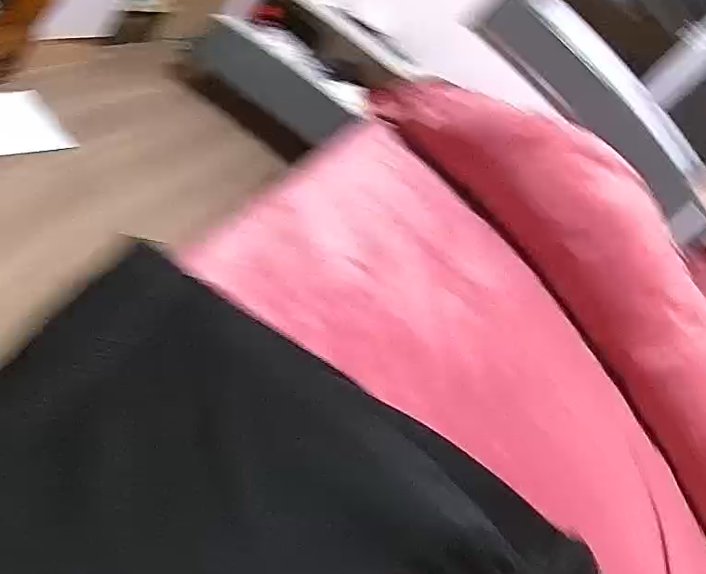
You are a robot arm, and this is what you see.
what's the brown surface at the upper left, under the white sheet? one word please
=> floor
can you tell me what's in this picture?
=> a blurry, tilted view of a room with black fabric in front, a big pink cushioned surface behind it, and a brown floor with some grey furniture in the background.
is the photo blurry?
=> yes, it's pretty blurry.
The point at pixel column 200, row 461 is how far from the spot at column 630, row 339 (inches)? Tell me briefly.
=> About 26.8 inches apart.
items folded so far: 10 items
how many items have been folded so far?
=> 10 items
